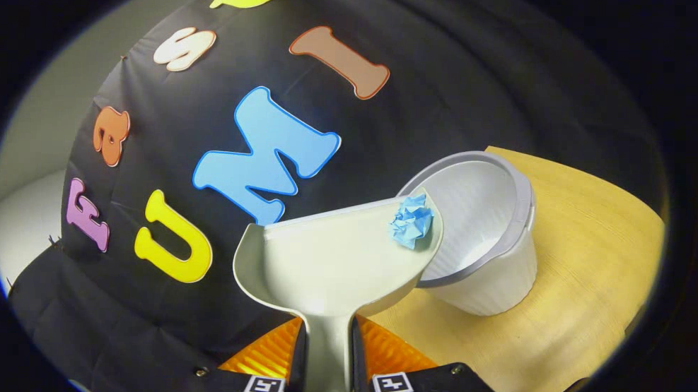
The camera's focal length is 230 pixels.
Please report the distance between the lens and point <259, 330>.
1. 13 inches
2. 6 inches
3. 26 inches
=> 3.
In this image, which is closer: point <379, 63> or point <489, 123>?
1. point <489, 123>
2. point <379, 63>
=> 2.
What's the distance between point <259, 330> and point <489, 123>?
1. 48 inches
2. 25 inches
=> 1.
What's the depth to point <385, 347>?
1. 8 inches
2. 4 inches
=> 2.
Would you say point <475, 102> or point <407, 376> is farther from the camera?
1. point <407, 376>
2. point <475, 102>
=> 2.
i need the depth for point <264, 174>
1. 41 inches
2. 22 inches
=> 2.
